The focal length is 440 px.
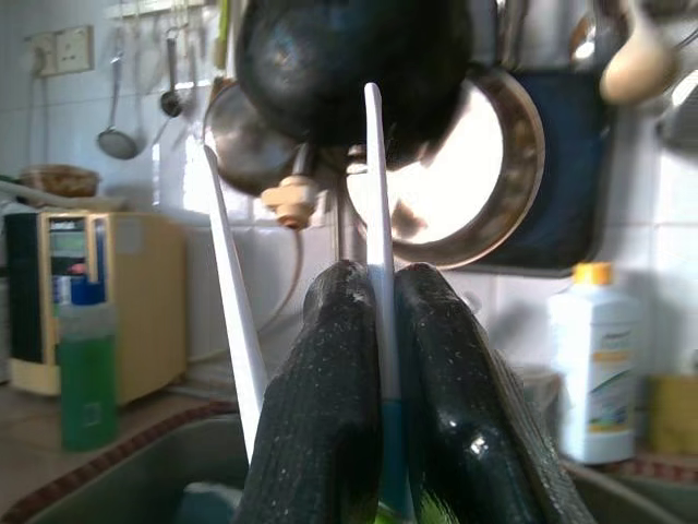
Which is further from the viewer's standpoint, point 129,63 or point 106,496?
point 129,63

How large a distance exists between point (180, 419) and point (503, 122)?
57.8cm

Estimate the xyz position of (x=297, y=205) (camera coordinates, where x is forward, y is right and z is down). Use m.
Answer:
(0.479, -0.057, -0.054)

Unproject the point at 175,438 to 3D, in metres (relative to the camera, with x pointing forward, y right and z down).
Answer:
(0.597, -0.238, 0.250)

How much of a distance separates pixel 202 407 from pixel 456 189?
478 mm

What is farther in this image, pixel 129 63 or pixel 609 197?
pixel 129 63

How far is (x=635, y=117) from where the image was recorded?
0.545 m

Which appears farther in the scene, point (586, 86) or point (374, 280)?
point (586, 86)

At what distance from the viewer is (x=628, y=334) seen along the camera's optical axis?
1.605 feet

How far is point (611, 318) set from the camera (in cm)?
48.2

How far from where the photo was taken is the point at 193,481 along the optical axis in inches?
23.82

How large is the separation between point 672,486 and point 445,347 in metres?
0.579

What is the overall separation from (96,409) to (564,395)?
21.76 inches

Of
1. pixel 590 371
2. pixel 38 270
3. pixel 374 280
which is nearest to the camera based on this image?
pixel 374 280

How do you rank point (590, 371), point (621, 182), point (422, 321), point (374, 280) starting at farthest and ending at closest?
point (621, 182) > point (590, 371) > point (374, 280) > point (422, 321)

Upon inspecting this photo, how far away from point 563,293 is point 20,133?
99.1cm

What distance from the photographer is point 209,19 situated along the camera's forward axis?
0.717 m

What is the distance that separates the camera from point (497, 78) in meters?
0.532

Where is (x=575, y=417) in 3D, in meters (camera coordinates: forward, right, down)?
(0.494, 0.256, 0.184)

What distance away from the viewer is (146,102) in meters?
0.763

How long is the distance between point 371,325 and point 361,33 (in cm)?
45.3

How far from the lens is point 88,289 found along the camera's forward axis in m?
0.528

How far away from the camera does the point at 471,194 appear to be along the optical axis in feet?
1.714
